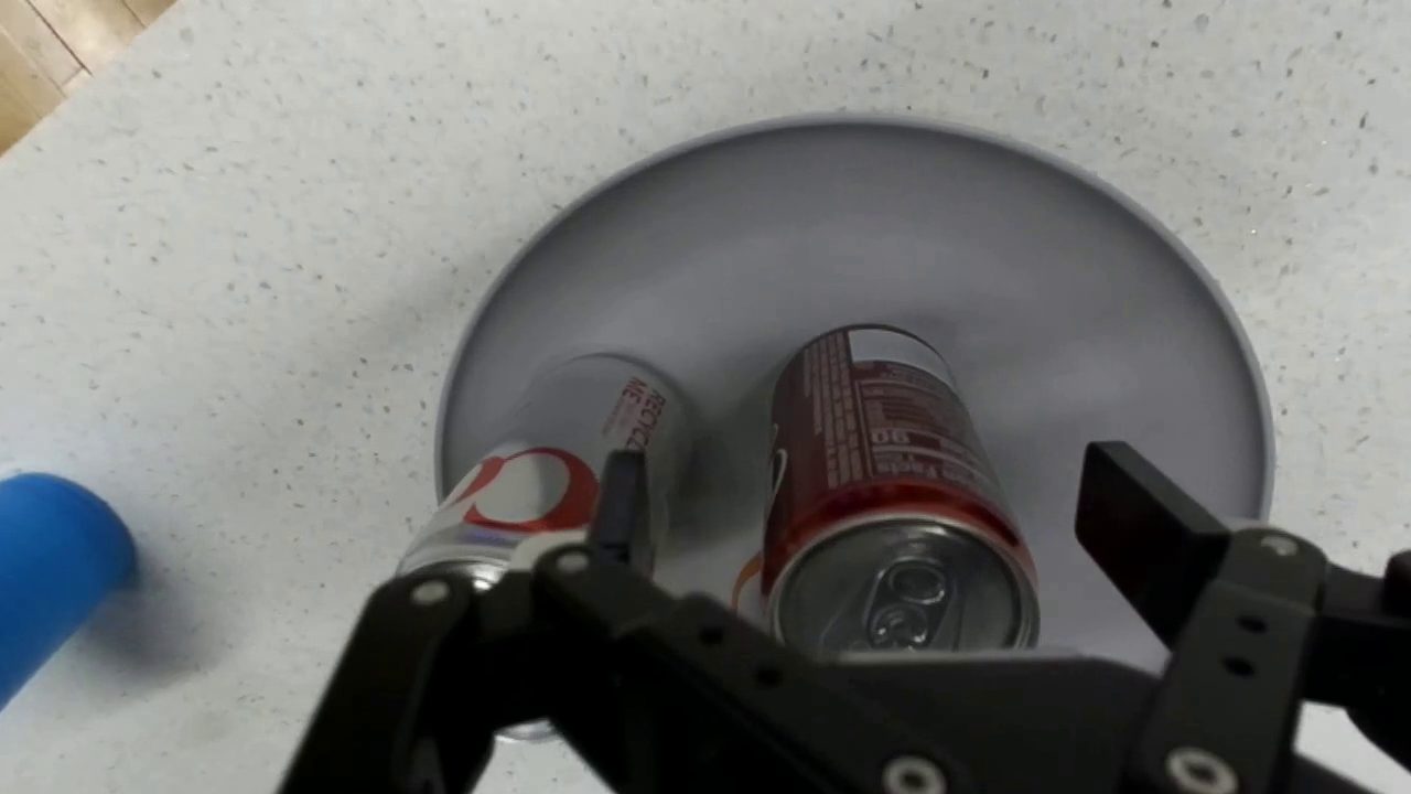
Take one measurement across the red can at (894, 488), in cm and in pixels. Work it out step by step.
Real size ≈ 4.8 cm
Edge pixels: (774, 493), (998, 484)
Size in pixels = √((998 − 774)² + (493 − 484)²) = 224 px
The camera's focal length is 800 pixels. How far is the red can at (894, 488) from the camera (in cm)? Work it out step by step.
Distance = focal length × real size ÷ size in pixels = 800 × 4.8 ÷ 224 = 17.1 cm
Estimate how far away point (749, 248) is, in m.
0.238
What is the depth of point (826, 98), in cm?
22.0
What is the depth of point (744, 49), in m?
0.216
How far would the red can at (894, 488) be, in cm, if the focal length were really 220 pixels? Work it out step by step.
Distance = focal length × real size ÷ size in pixels = 220 × 4.8 ÷ 224 = 4.7 cm
